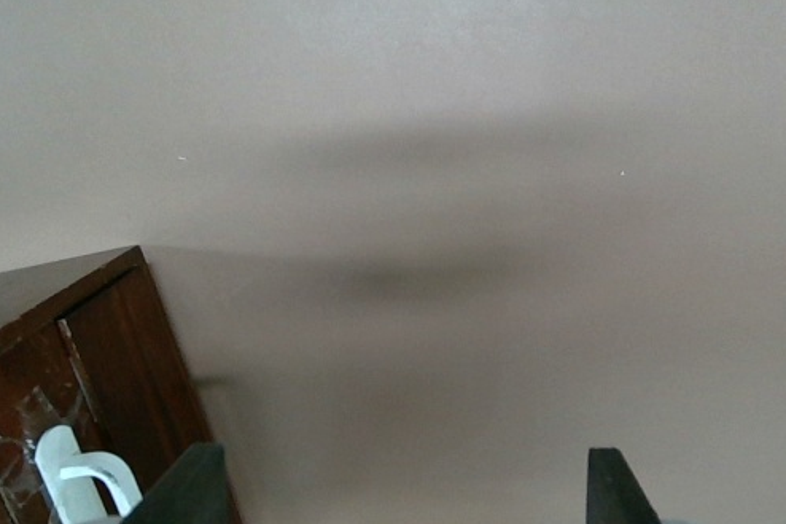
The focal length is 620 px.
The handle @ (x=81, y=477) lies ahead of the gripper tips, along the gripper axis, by 171 millimetres.
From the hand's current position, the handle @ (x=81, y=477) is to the left.
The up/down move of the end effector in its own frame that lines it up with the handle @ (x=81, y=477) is 119 millimetres down.
